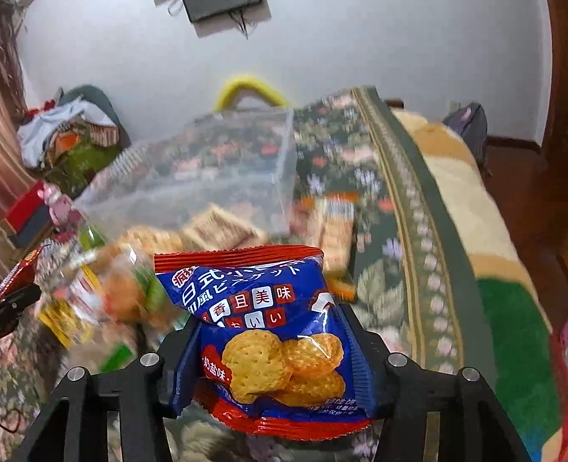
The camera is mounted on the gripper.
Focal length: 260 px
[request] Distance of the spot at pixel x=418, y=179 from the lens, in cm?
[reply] 27.6 centimeters
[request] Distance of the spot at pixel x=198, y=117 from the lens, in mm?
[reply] 1453 millimeters
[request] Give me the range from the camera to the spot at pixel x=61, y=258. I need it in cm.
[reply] 58.5 centimeters
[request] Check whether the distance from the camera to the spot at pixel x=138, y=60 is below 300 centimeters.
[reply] Yes
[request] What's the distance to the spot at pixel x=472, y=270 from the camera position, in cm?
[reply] 18.0 centimeters
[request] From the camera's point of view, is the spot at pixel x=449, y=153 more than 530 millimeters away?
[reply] No
